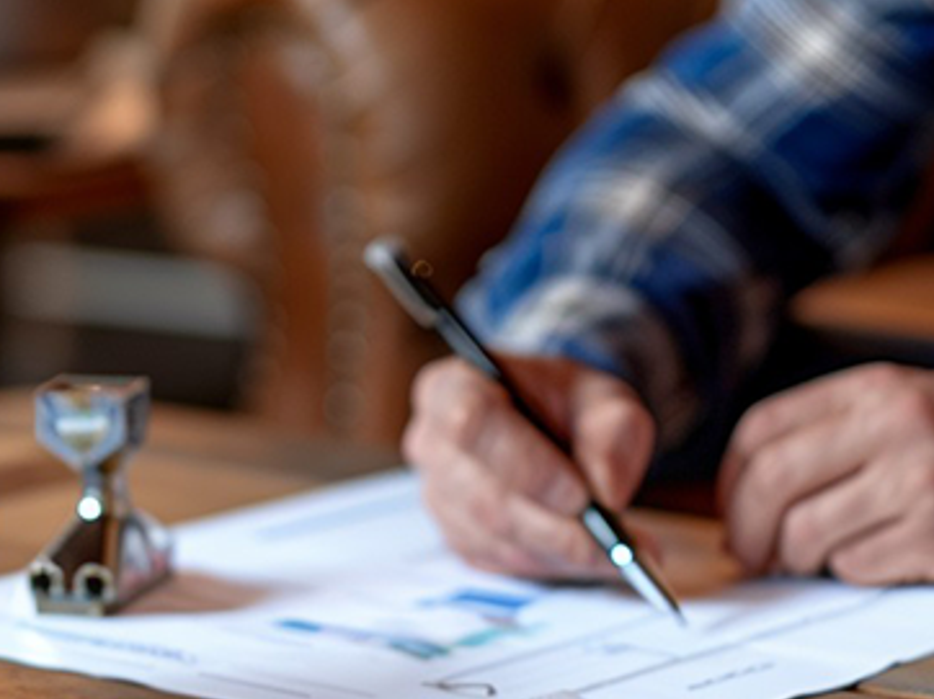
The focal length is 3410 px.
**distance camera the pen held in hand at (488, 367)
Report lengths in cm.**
110.9 centimetres

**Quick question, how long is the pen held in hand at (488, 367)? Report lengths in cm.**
15.2 centimetres

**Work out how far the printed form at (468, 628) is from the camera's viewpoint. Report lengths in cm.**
102.3 centimetres

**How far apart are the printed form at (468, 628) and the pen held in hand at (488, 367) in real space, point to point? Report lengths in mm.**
117 millimetres

